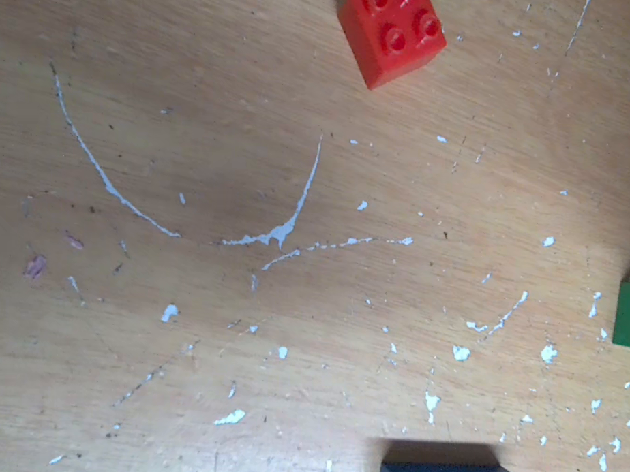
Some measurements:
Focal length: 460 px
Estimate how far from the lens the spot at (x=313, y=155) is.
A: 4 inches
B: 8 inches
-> B
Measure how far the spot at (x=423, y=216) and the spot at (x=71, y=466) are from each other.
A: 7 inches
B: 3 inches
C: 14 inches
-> A
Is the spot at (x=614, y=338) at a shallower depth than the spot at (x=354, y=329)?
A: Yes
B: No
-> B
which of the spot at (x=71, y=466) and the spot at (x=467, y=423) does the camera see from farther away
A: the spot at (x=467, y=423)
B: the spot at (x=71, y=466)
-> A
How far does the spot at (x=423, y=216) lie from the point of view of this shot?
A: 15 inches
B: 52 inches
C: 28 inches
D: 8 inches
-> D
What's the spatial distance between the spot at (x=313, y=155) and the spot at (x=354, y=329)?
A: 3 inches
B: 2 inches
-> A
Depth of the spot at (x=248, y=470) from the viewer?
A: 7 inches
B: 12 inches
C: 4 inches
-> A
